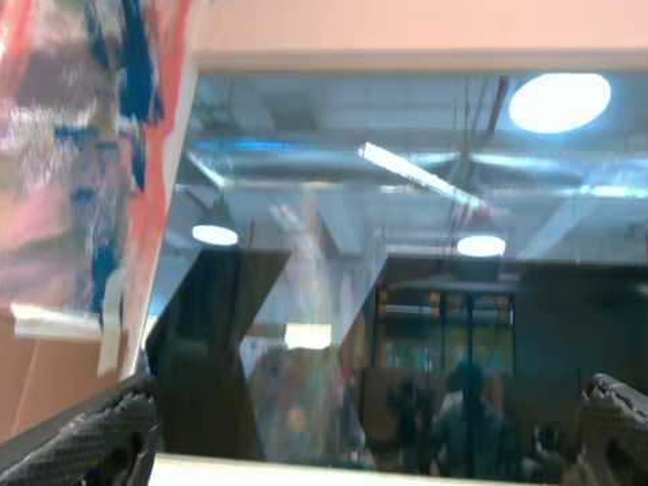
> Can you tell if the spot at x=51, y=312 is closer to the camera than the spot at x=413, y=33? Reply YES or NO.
YES
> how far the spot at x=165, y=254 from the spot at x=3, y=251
roughly 400 millimeters
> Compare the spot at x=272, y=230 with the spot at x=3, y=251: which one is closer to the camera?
the spot at x=3, y=251
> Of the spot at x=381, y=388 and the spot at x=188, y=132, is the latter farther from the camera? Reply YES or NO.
YES
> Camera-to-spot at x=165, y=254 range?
roughly 1024 millimeters
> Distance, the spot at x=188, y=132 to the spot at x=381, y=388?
roughly 757 millimeters
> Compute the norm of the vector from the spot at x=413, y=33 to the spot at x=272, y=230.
roughly 540 millimeters
